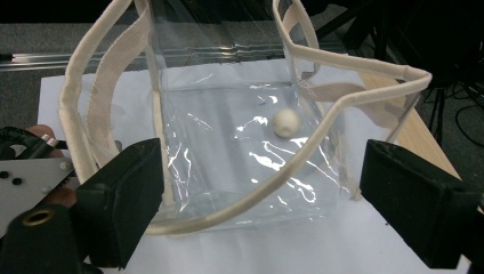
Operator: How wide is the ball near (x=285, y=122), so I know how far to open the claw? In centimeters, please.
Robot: My estimate is 4.4 centimeters.
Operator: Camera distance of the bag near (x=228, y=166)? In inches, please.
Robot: Looks like 12.9 inches.
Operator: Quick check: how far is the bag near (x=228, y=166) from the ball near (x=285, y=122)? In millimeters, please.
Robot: Around 111 millimeters.
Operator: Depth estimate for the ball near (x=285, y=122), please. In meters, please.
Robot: That's 0.370 meters.
